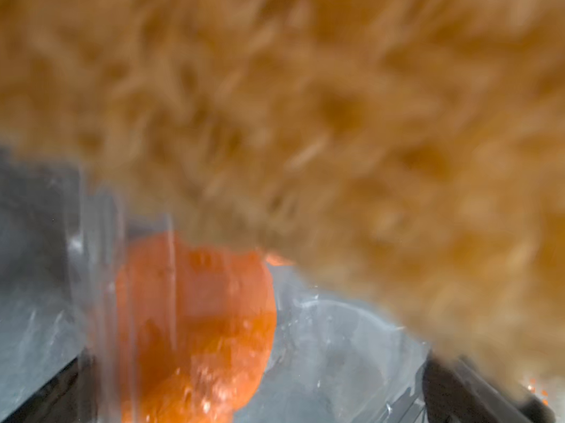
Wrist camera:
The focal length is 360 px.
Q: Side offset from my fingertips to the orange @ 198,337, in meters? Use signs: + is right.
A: -0.02
